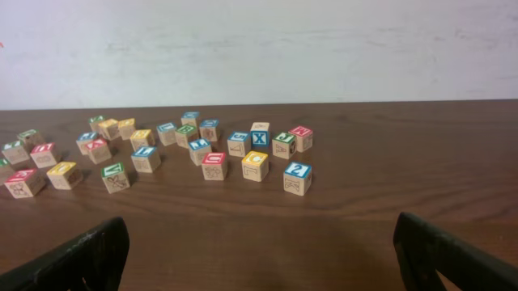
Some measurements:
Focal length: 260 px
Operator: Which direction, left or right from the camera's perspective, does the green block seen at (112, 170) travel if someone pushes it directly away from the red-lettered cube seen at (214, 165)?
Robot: Left
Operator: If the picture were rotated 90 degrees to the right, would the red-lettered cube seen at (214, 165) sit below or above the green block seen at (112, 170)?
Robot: Below
